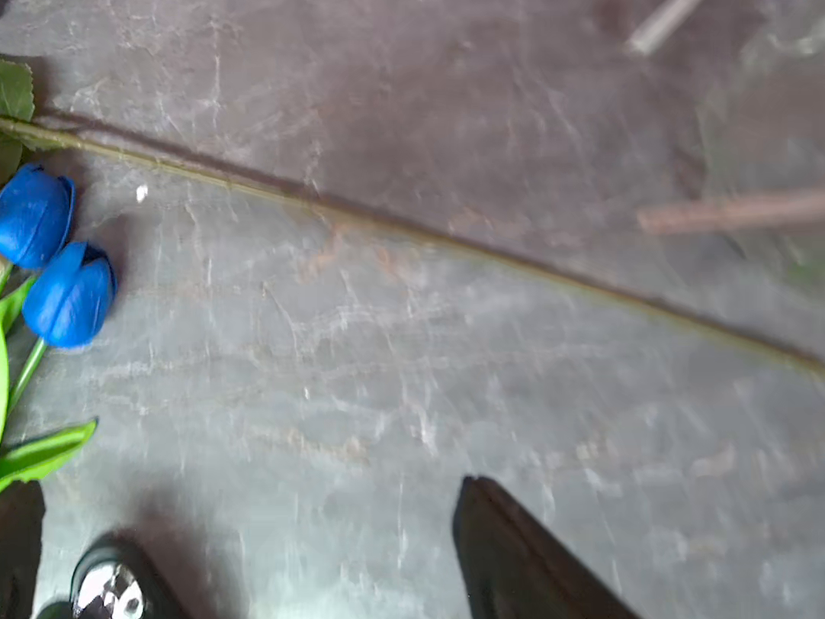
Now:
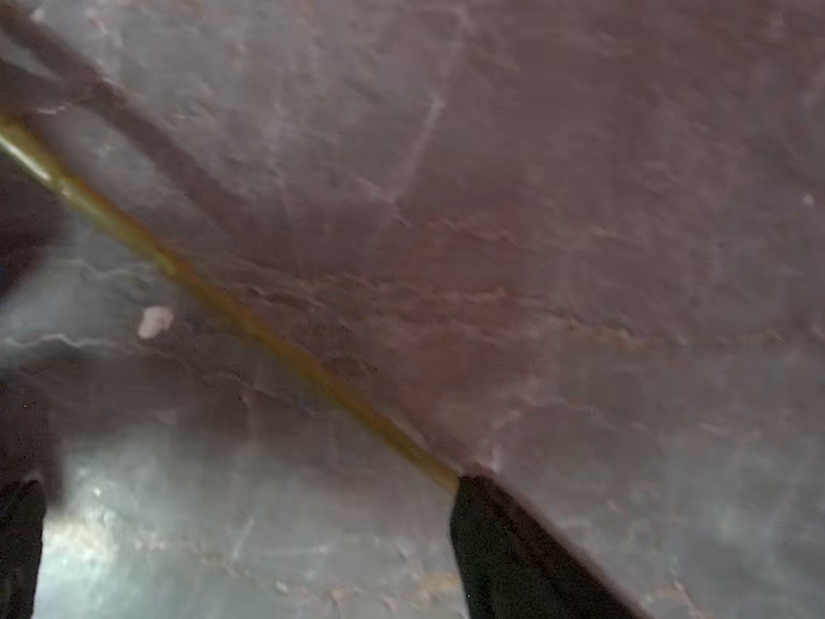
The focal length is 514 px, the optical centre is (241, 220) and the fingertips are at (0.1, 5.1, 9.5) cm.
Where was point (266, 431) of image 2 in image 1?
[201, 219]
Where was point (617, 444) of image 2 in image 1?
[380, 152]
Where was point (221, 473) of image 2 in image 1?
[189, 245]
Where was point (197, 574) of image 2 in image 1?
[195, 296]
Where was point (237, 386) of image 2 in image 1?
[182, 205]
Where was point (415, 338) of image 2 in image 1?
[249, 151]
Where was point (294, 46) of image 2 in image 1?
[156, 71]
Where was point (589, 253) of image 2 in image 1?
[315, 75]
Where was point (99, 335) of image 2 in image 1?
[124, 206]
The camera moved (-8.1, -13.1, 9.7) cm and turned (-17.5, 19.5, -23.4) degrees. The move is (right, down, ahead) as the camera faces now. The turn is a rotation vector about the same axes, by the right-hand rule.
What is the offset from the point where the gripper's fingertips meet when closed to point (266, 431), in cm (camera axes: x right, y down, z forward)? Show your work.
Match in image 1: (201, 219)
Lens distortion: small
With the camera's turn undone = (201, 219) rotated by (17.5, -19.5, 23.4) degrees = (49, -6)
Shift in y = -6 - 431 = -437 px
Pixels from centre = -6 - 220 = -226 px
Depth = (focal length * move down - pixels from centre * move ahead) / shift = (514 * (-13.1) - (-226) * 9.7) / (-437) = (-6733.4 - (-2192.2)) / (-437) = -4541.2 / (-437) = 10.4 cm
Right of the camera: about 0.5 cm
Down from the camera: about 4.0 cm
From the fingertips = (right, down, depth) - fingertips = (0.5, 4.0, 10.4) - (0.1, 5.1, 9.5) = (0.4, -1.1, 0.9) cm
Is that point where the fingertips would close? maybe
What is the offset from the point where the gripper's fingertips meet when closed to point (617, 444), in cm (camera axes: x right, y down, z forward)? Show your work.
Match in image 1: (380, 152)
Lens distortion: small
With the camera's turn undone = (380, 152) rotated by (17.5, -19.5, 23.4) degrees = (258, 19)
Shift in y = 19 - 444 = -425 px
Pixels from centre = 19 - 220 = -201 px
Depth = (focal length * move down - pixels from centre * move ahead) / shift = (514 * (-13.1) - (-201) * 9.7) / (-425) = (-6733.4 - (-1949.7)) / (-425) = -4783.7 / (-425) = 11.3 cm
Right of the camera: about 8.3 cm
Down from the camera: about 4.6 cm
From the fingertips = (right, down, depth) - fingertips = (8.3, 4.6, 11.3) - (0.1, 5.1, 9.5) = (8.2, -0.5, 1.8) cm
Is that point where the fingertips would close? no
